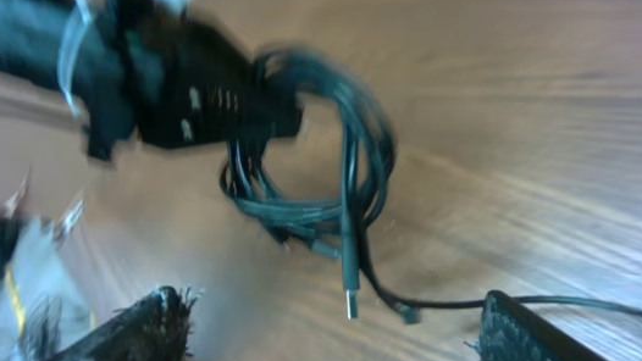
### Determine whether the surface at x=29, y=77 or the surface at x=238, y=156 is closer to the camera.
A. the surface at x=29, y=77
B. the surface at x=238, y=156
A

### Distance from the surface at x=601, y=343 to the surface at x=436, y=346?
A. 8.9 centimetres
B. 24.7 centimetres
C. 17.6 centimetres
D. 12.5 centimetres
D

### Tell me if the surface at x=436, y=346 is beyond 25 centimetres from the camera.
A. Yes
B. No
A

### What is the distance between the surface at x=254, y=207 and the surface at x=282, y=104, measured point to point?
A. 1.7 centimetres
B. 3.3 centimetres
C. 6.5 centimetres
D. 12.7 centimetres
C

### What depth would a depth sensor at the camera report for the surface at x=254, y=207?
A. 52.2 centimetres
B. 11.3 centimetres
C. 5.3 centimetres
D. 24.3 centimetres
D

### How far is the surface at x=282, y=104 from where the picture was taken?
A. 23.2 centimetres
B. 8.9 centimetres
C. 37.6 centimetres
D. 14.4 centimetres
A

